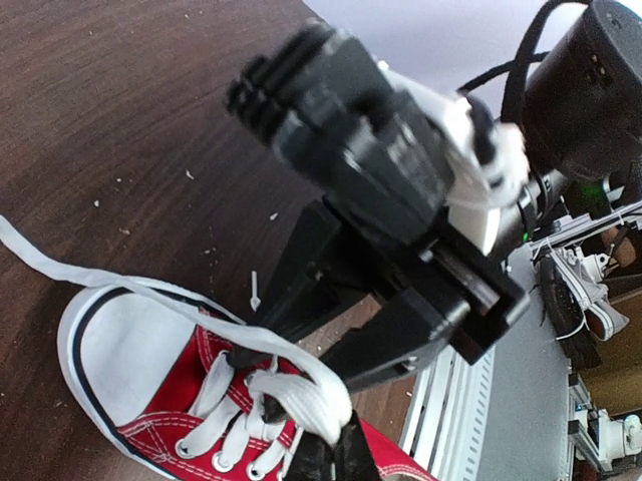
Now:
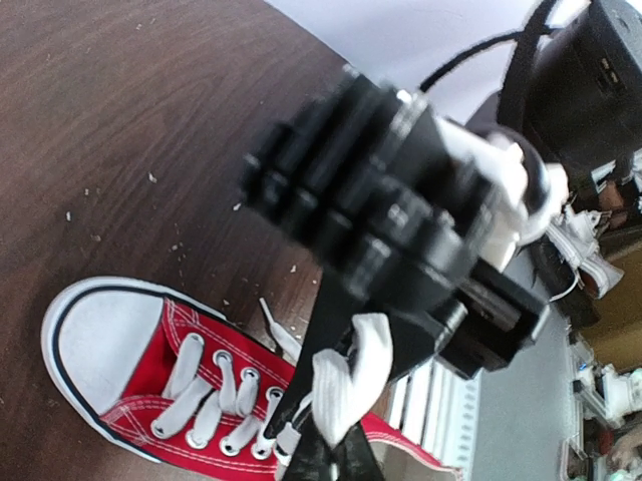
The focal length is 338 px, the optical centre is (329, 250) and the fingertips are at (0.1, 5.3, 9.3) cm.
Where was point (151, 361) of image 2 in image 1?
[181, 376]
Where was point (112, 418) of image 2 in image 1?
[132, 432]
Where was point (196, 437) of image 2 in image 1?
[222, 460]
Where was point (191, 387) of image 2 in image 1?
[219, 407]
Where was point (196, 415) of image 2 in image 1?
[224, 437]
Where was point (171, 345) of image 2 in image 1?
[202, 360]
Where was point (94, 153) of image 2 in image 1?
[130, 140]
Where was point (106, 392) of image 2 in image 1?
[129, 404]
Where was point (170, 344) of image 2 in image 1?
[201, 359]
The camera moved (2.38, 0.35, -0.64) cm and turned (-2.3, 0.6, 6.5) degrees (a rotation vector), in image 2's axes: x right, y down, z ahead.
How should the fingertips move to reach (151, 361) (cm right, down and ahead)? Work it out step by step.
Match in image 1: (181, 376)
Lens distortion: too large to triangulate
Depth ≈ 13.4 cm
Right of the camera ≈ -8.1 cm
Down from the camera ≈ 5.0 cm
Offset = (right, down, depth) − fingertips = (-8.1, 5.0, 13.4) − (0.1, 5.3, 9.3) = (-8.2, -0.3, 4.1) cm
Is that point where the fingertips would close? no
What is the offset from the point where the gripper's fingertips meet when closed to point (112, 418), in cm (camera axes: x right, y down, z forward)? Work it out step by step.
Match in image 1: (132, 432)
Lens distortion: too large to triangulate
Depth ≈ 11.3 cm
Right of the camera ≈ -9.4 cm
Down from the camera ≈ 7.2 cm
Offset = (right, down, depth) − fingertips = (-9.4, 7.2, 11.3) − (0.1, 5.3, 9.3) = (-9.5, 1.9, 2.0) cm
Is that point where the fingertips would close? no
